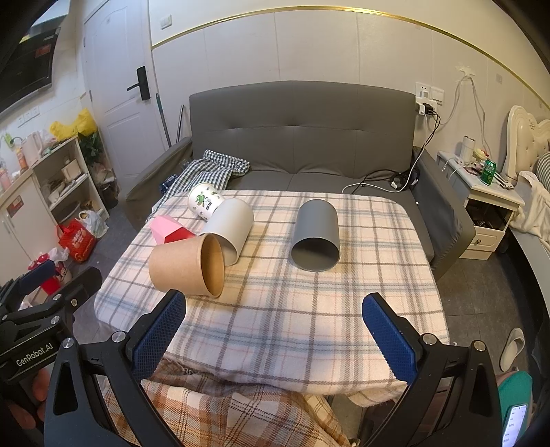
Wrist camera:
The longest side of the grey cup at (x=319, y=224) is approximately 11.3 centimeters.
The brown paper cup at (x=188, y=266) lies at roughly 24.1 centimeters from the camera.
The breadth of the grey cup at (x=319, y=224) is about 6.4 centimeters.
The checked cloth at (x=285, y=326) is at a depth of 24.7 centimeters.
